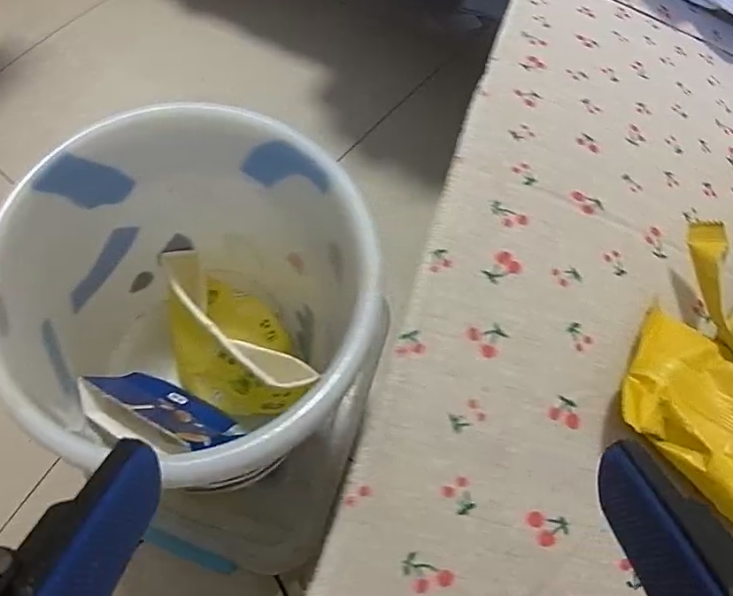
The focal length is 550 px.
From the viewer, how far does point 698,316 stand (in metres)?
0.229

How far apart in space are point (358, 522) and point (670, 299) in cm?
17.6

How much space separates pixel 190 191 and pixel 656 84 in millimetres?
315

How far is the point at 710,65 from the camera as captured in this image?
34.7 centimetres

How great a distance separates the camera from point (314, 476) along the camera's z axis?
13.86 inches

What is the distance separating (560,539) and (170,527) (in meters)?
0.265

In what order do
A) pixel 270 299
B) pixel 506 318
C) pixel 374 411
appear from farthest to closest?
1. pixel 270 299
2. pixel 506 318
3. pixel 374 411

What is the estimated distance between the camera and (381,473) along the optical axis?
0.182 metres

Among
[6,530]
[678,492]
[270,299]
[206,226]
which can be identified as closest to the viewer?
[678,492]

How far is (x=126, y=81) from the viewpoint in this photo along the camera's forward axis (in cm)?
69.5

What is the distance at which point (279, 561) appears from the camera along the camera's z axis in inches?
12.99

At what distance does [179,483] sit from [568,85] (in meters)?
0.297

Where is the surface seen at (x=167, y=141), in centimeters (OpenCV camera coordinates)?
(-10.6, -8.3, 26.9)

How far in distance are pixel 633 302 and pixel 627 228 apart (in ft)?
0.142

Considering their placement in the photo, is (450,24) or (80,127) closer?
(80,127)

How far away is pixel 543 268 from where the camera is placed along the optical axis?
0.230 metres

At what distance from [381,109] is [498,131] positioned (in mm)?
477

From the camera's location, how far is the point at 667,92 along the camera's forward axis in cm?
31.4

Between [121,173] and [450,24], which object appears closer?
[121,173]

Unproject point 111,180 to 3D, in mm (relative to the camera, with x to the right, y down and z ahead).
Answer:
(-140, -64, 271)

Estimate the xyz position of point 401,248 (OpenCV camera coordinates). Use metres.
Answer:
(0.039, -0.056, 0.607)

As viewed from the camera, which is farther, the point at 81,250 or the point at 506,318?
the point at 81,250

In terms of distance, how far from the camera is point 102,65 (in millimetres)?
711
